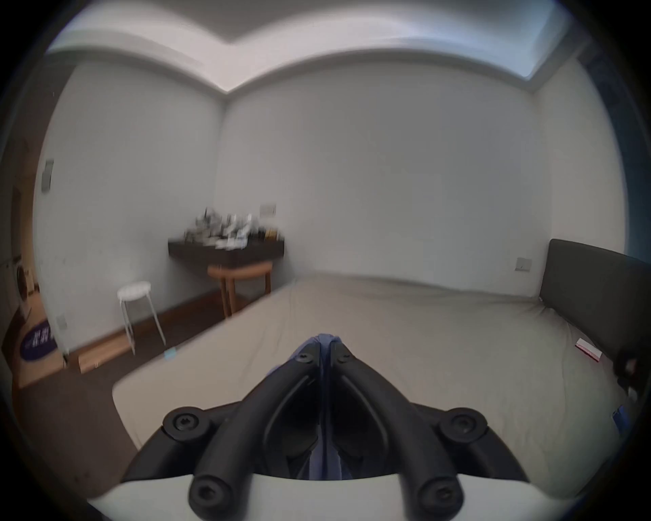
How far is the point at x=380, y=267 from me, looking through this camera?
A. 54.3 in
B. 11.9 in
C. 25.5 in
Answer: A
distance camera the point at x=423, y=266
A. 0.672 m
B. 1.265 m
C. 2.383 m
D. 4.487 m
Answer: B
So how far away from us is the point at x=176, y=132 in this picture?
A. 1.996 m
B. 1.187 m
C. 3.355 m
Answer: B
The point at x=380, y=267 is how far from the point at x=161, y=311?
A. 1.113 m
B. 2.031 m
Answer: B
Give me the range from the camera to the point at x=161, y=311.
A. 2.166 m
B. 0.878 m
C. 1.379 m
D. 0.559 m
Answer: C
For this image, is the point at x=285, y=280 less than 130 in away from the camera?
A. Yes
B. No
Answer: A
